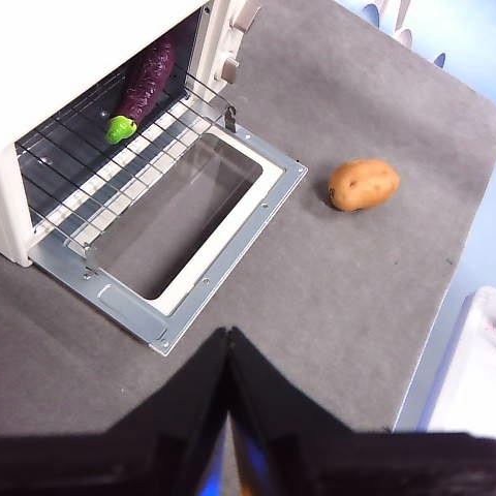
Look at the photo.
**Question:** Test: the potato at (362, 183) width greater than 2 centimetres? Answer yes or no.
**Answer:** Yes

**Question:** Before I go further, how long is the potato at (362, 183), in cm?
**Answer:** 9.0 centimetres

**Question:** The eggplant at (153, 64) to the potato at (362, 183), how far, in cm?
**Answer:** 28.1 centimetres

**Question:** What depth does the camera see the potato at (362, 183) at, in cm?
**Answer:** 57.4 centimetres

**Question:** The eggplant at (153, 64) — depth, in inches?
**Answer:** 20.5 inches

